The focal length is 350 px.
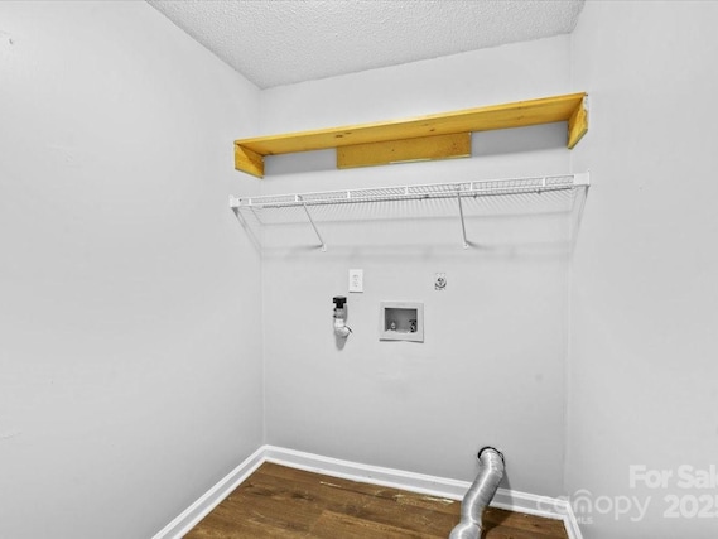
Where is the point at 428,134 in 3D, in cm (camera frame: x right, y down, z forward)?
(37, -72, 188)

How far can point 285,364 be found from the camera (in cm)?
221

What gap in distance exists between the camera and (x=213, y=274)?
1838 millimetres

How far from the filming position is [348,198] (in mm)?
1821

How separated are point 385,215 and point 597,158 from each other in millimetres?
1001

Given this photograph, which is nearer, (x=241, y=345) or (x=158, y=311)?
(x=158, y=311)

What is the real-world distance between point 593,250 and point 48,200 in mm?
1932

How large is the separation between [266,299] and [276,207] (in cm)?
59

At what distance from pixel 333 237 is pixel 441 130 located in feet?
2.71

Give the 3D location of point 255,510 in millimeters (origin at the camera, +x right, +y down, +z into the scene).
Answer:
(-528, 1227, 1781)

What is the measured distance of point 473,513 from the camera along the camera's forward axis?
157 centimetres

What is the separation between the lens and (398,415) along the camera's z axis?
6.58 feet

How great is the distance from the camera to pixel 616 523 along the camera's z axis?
1.10m

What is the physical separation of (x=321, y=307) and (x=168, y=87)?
1346 mm

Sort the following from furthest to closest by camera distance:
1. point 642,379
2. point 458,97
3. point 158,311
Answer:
1. point 458,97
2. point 158,311
3. point 642,379

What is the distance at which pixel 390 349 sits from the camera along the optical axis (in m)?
2.01

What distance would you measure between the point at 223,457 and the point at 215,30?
2183mm

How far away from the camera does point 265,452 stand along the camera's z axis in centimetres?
224

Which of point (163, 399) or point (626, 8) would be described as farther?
point (163, 399)

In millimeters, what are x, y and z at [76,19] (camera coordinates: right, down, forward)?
(-984, -869, 1210)

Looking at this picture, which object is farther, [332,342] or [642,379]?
[332,342]

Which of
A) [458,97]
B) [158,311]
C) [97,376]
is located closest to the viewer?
[97,376]

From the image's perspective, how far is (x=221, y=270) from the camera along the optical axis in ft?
6.21
